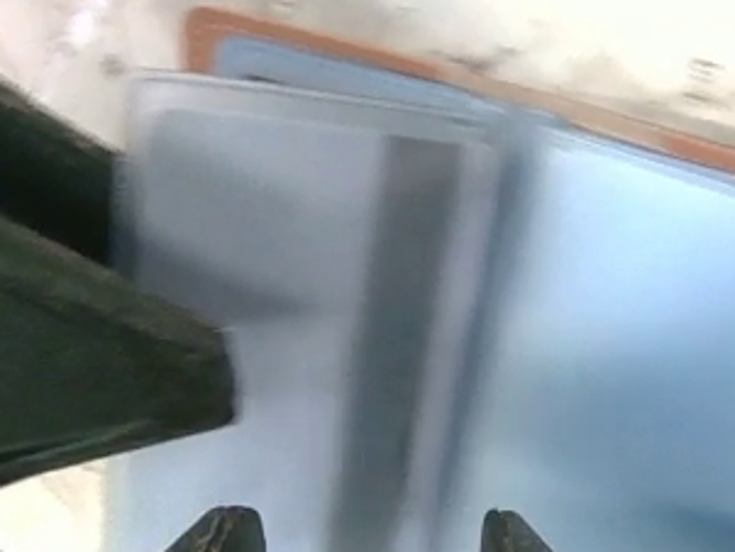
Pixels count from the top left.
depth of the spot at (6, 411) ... 5.5 in
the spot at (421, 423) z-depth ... 7.2 in
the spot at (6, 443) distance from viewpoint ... 5.6 in
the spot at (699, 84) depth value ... 6.2 in
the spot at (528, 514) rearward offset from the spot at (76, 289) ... 1.6 in
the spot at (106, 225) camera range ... 6.5 in
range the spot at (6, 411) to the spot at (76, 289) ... 0.8 in
